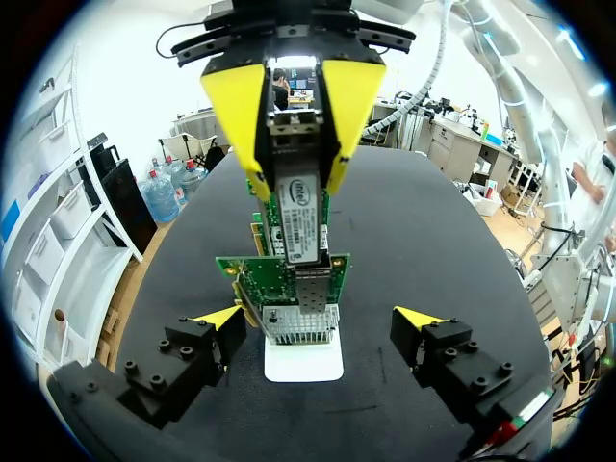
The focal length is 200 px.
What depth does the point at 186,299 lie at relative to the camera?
0.729 ft

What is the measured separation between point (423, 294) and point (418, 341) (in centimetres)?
20.1

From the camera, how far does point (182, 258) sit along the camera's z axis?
273 mm

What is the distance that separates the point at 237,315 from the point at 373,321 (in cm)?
17.5

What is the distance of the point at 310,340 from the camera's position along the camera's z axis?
16.8cm

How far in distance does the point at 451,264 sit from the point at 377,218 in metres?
0.157

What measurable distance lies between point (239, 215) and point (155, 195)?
1.529m

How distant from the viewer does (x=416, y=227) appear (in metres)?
0.341

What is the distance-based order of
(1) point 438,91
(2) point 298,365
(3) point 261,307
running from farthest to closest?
(1) point 438,91, (2) point 298,365, (3) point 261,307

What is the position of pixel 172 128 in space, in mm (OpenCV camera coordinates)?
(-1822, -1345, 1794)

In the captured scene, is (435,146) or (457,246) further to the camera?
(435,146)

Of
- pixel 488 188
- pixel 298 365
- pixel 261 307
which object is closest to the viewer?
pixel 261 307

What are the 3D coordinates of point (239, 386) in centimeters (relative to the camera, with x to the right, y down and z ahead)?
(-8.1, 15.6, 15.5)

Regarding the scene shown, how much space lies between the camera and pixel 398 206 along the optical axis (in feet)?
1.265

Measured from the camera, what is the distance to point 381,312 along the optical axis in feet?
0.741

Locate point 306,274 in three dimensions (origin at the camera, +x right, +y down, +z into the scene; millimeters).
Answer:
(-5, 18, 94)

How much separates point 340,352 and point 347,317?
0.151 ft

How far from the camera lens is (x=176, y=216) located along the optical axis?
1504 mm

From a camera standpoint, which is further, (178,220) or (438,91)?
(438,91)

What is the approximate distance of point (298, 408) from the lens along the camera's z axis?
0.144 meters

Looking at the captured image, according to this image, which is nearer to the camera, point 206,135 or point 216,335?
point 216,335

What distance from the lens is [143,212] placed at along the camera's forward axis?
1200 mm

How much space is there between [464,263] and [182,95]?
319.4 cm
